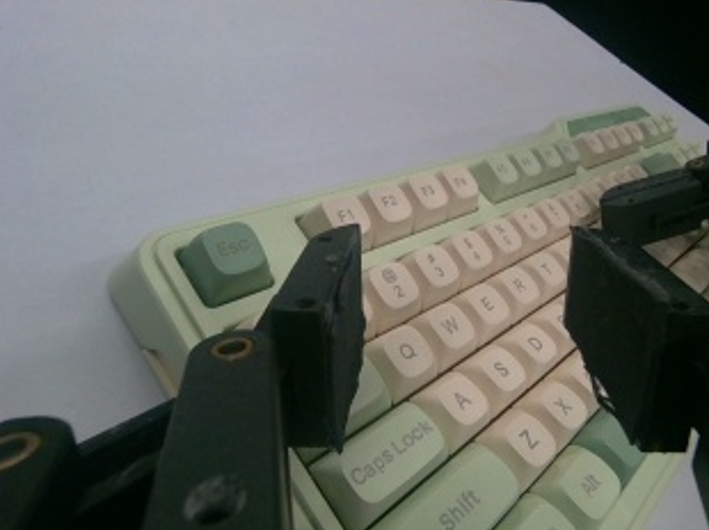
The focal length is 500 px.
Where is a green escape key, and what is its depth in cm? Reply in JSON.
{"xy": [222, 259], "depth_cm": 12.5}
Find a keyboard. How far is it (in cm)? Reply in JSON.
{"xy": [488, 448], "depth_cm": 12.8}
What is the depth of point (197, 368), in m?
0.07
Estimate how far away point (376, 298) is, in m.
0.14
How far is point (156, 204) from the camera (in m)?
0.18
